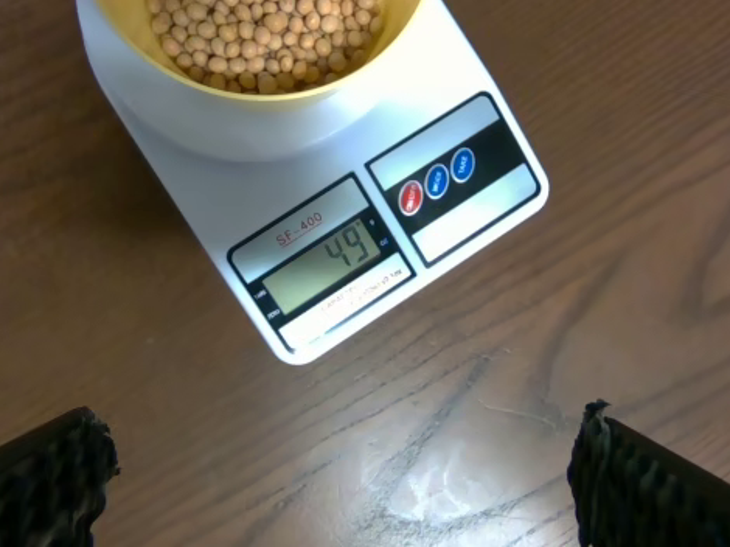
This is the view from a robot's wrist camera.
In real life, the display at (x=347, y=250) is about 0.052 m long.
